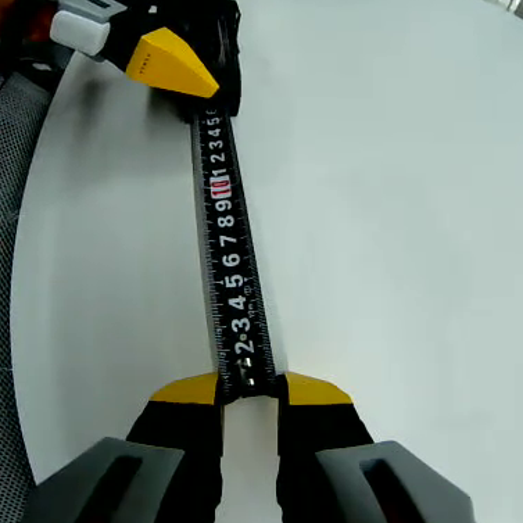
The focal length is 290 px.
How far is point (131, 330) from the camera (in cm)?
13.6
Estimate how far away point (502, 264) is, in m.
0.140
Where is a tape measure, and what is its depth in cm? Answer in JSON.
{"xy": [246, 373], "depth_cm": 10.6}
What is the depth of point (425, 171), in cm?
16.5
